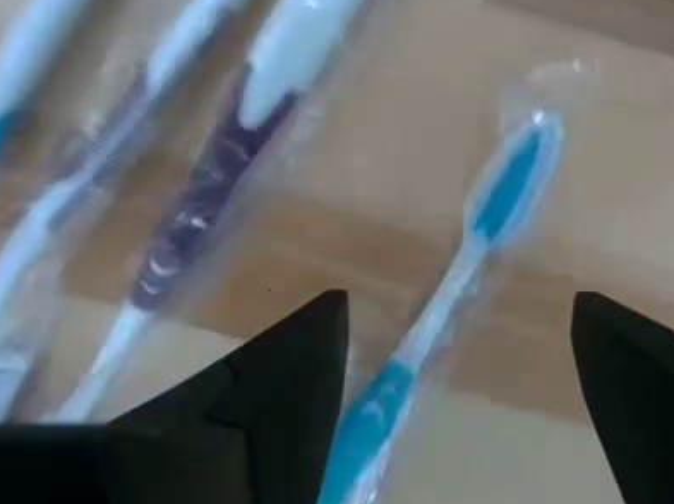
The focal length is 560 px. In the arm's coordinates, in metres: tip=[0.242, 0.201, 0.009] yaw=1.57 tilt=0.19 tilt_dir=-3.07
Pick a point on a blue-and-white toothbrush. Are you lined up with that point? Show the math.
Blue-and-white toothbrush: pixel (465, 270)
Spot straight below the gripper: (456, 283)
Gap right in the image: about 0.002 m
Gap up in the image: about 0.004 m
Image right, in the arm's axes = (cos(yaw), sin(yaw)) = (cos(1.57), sin(1.57)) = (0.001, 1.000)
Image up, in the arm's axes = (-sin(yaw), cos(yaw)) = (-1.000, 0.001)
Move = gap right * image right + gap up * image up = 0.002 * (0.001, 1.000) + 0.004 * (-1.000, 0.001) = (-0.004, 0.002) m
New position = tip + move = (0.242, 0.201) + (-0.004, 0.002) = (0.238, 0.203) m
Length of the move = sqrt((-0.004)^2 + 0.002^2) = 0.004 m
Lined up (within 0.02 m)? 0.004 < 0.02, so yes
